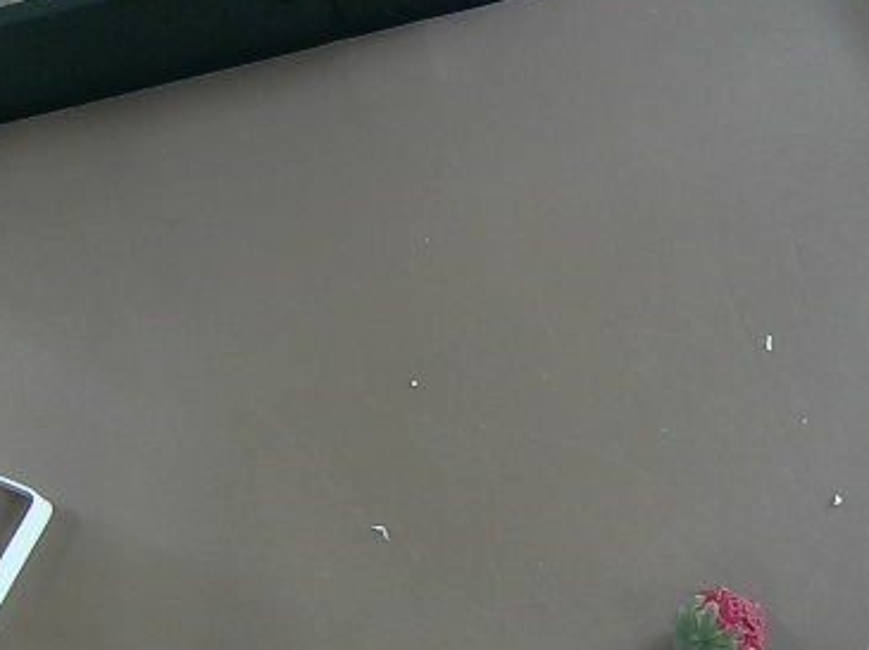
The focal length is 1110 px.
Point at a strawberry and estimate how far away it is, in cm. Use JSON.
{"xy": [722, 625], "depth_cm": 38.6}
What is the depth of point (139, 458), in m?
0.438
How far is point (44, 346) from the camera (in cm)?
45.5
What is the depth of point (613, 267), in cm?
47.1
